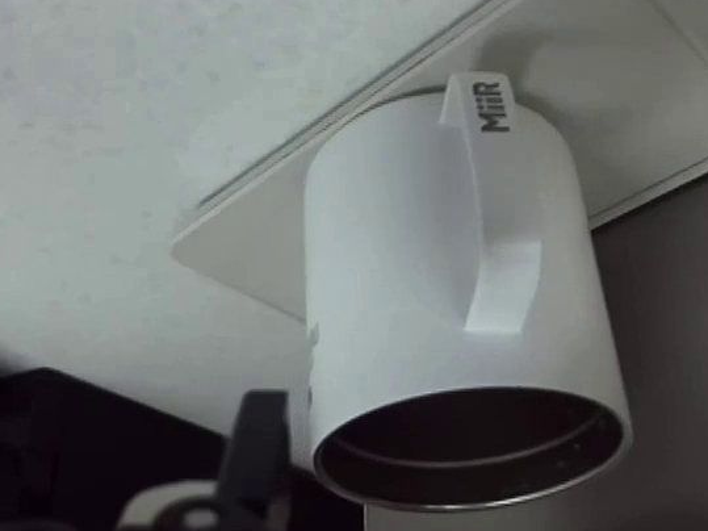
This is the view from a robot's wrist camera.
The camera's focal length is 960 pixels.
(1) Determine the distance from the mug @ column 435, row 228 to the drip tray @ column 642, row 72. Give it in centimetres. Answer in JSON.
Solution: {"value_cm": 8.5}
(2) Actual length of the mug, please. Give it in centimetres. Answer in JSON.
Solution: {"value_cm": 12.1}
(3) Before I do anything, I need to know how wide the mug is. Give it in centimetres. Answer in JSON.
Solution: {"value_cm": 7.9}
